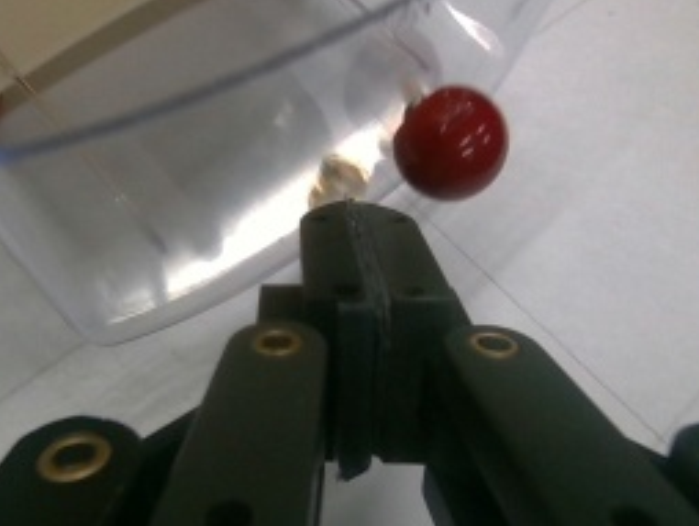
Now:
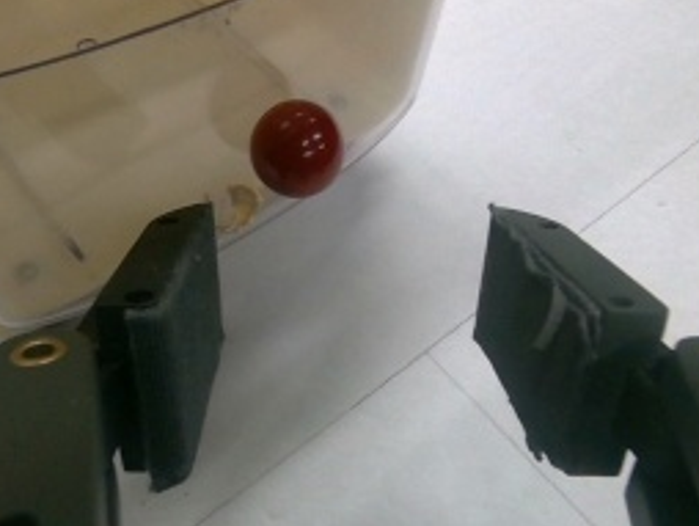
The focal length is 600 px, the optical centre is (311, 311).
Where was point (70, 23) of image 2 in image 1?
out of view
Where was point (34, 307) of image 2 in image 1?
out of view
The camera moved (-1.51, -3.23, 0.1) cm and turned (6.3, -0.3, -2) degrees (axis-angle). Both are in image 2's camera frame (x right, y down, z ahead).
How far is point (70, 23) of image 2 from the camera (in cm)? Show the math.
In image 1: out of view, so can't triangulate
Estimated depth ≈ 18.3 cm
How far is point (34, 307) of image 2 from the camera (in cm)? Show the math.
In image 1: out of view, so can't triangulate
Estimated depth ≈ 12.9 cm
